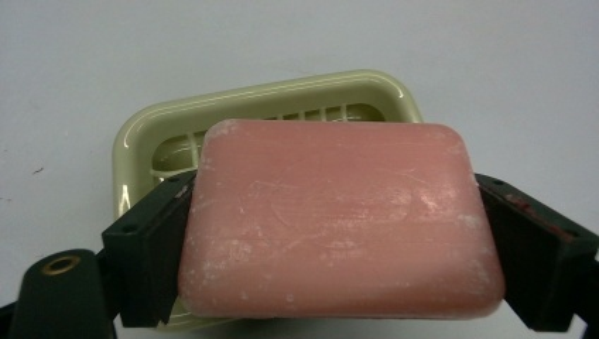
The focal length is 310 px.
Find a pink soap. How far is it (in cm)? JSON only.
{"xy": [339, 230], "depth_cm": 6.9}
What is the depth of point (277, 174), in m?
0.075
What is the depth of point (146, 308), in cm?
6.6
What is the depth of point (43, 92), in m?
0.157
